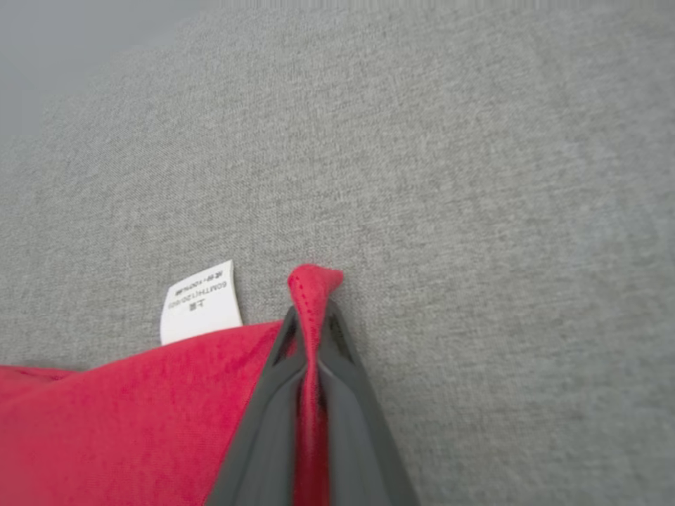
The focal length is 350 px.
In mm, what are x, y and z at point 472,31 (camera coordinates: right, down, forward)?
(45, -75, 125)

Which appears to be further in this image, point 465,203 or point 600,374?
point 465,203

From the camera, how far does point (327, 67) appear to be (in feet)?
0.46

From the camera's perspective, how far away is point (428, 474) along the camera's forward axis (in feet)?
0.24

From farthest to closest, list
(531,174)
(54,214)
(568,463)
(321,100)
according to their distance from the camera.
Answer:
1. (54,214)
2. (321,100)
3. (531,174)
4. (568,463)

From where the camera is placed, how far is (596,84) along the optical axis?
0.10m

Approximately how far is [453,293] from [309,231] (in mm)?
46

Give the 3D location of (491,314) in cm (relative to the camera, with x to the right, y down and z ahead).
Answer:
(3.6, 1.5, 8.4)

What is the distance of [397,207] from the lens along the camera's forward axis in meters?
0.10

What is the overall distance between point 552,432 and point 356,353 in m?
0.04

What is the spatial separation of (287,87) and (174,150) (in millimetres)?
55

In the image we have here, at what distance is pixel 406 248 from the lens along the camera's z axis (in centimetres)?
9.7

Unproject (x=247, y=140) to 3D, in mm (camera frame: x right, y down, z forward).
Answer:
(-35, -43, 134)

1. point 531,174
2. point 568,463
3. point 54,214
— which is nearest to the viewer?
point 568,463

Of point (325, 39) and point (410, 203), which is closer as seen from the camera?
point (410, 203)

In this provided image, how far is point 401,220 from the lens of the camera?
0.330 feet

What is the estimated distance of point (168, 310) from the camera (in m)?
0.11

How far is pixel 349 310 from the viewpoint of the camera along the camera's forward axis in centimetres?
9.3

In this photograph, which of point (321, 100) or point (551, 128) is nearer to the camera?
point (551, 128)

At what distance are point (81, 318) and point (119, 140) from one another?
92mm

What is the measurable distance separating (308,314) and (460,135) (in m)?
0.07

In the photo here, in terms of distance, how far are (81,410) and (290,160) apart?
0.10 meters

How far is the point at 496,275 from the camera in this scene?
0.286 ft
